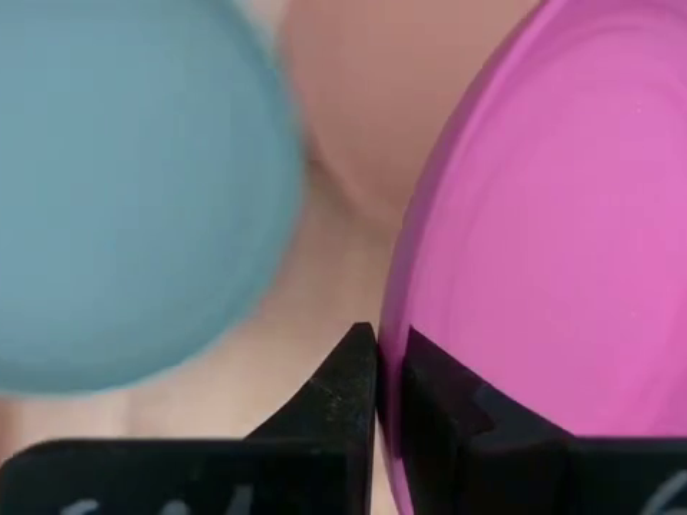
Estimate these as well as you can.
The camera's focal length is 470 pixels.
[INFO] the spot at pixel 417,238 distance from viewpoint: 0.095 metres
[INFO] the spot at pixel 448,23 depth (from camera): 0.229 metres
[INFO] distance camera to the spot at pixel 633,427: 0.171 metres
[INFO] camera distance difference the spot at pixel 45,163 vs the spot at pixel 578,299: 0.040 metres
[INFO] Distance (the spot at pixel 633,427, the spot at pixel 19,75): 0.273 metres
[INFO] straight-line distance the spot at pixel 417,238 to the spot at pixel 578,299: 0.082 metres
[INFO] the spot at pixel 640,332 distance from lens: 0.168 metres
